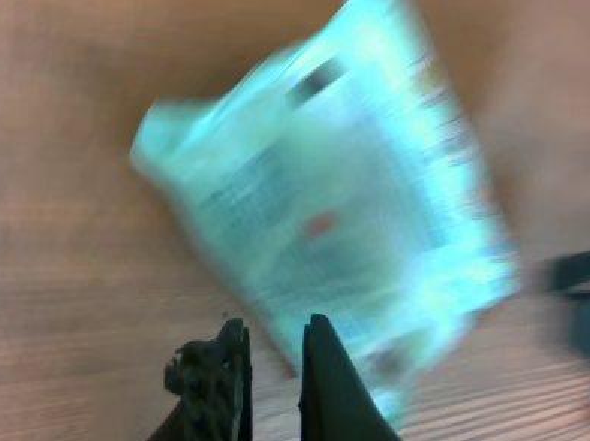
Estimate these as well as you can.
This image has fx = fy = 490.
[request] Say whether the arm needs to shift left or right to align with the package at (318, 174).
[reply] That's right.
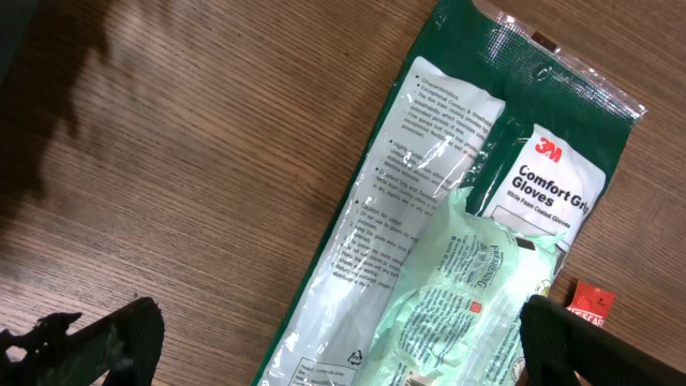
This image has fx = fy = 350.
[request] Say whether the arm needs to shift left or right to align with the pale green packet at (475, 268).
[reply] That's right.
